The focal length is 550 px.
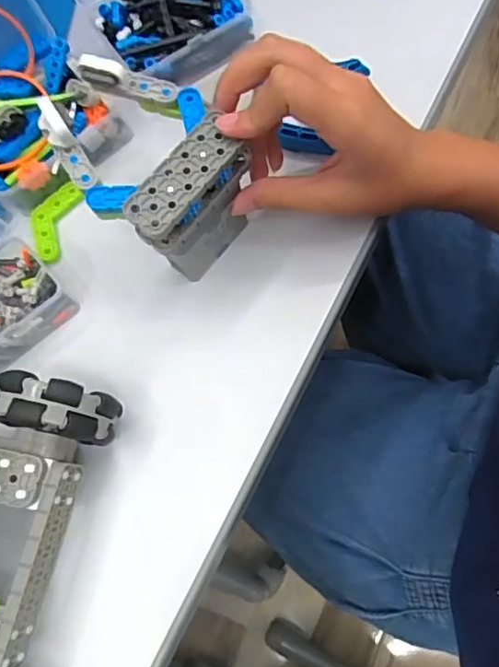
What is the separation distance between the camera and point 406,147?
30.3 centimetres

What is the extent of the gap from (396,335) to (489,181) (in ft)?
1.08

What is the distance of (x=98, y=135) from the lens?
384mm

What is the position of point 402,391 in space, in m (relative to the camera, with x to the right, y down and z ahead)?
(0.148, 0.056, 0.498)

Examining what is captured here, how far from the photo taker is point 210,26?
393 mm

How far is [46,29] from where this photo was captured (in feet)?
1.26

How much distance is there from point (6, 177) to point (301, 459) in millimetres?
297

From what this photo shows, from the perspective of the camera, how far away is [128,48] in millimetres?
391

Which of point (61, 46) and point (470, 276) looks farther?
point (470, 276)

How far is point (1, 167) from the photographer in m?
0.37

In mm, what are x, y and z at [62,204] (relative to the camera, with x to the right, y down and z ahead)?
(-114, -79, 386)

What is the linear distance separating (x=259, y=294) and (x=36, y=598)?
20.5 centimetres

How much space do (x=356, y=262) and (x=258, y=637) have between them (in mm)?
716

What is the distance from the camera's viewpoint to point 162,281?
36.1 cm

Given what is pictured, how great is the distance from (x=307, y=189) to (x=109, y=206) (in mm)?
106

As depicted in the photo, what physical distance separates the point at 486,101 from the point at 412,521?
89.0 cm

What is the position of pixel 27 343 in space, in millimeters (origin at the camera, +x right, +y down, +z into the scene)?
(-127, 9, 355)

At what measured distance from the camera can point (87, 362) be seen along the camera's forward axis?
1.152 feet

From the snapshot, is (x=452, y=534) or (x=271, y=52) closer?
(x=271, y=52)

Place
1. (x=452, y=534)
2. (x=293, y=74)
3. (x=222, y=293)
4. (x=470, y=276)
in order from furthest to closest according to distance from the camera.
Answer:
(x=470, y=276) > (x=452, y=534) > (x=222, y=293) > (x=293, y=74)

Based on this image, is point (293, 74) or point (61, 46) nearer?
point (293, 74)

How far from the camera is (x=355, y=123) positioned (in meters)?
0.28

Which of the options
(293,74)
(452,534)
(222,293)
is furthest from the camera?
(452,534)
